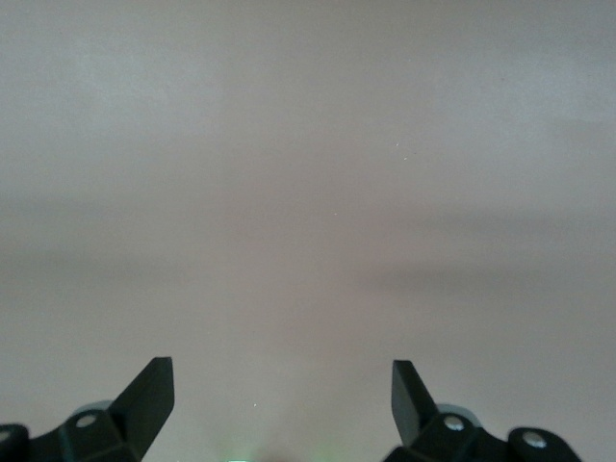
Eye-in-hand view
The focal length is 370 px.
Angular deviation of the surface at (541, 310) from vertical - 90°
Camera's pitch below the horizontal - 76°
